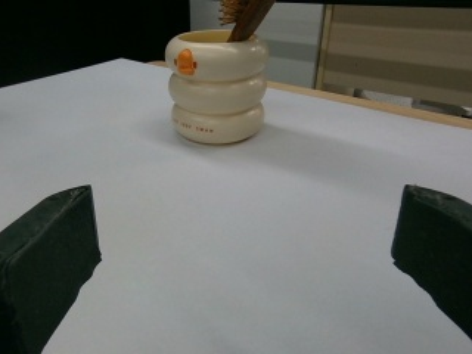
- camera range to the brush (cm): 27.3
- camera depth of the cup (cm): 30.1
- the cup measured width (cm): 9.8
